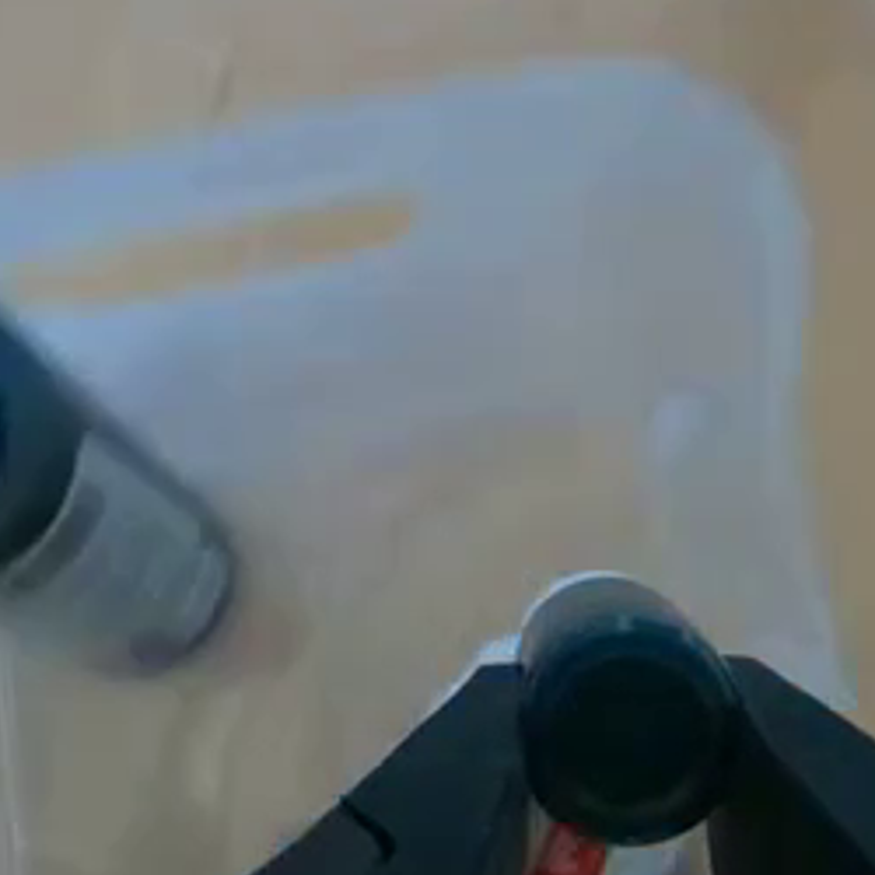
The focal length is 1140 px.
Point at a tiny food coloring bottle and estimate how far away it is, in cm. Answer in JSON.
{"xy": [610, 729], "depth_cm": 8.9}
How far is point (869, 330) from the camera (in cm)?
20.9
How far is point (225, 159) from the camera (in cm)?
22.3
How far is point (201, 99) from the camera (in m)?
0.227
